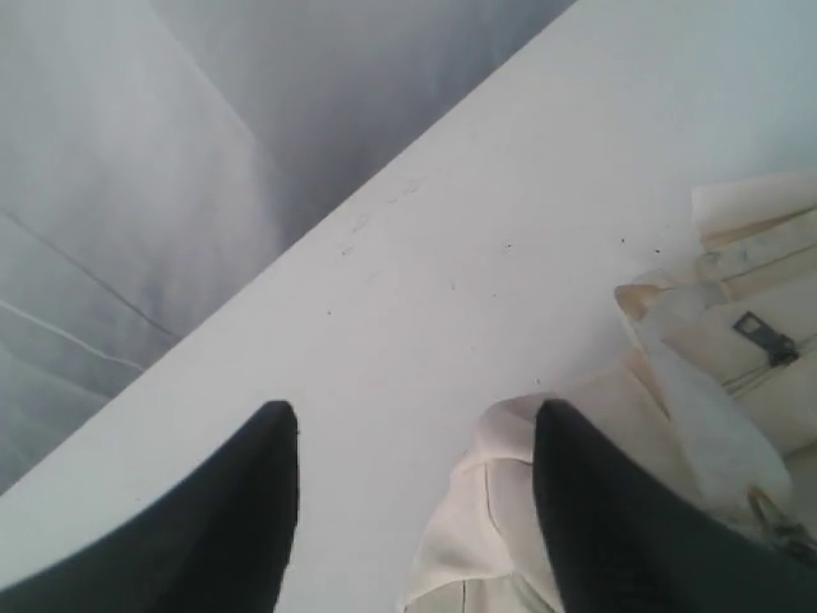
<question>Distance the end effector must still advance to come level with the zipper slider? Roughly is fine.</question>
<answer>151 millimetres.</answer>
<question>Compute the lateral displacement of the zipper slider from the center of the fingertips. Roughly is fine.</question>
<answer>Right 164 millimetres.</answer>
